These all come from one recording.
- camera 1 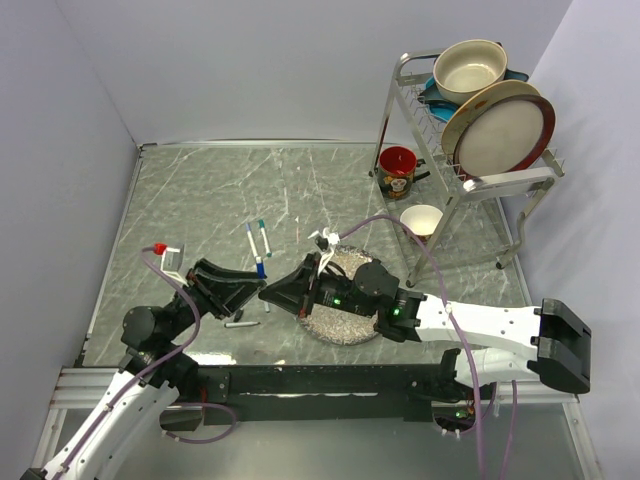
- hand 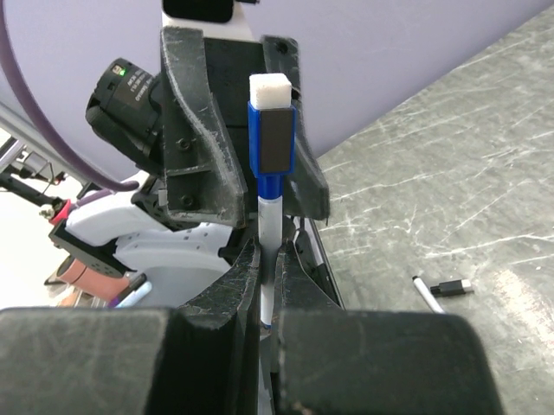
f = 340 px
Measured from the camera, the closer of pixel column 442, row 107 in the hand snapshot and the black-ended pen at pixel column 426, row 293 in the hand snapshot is the black-ended pen at pixel column 426, row 293 in the hand snapshot.
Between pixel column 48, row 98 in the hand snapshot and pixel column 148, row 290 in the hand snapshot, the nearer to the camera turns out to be pixel column 48, row 98 in the hand snapshot.
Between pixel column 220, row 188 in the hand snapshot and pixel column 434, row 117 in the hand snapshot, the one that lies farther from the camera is pixel column 434, row 117 in the hand snapshot.
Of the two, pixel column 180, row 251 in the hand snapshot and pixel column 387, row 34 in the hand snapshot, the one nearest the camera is pixel column 180, row 251 in the hand snapshot.
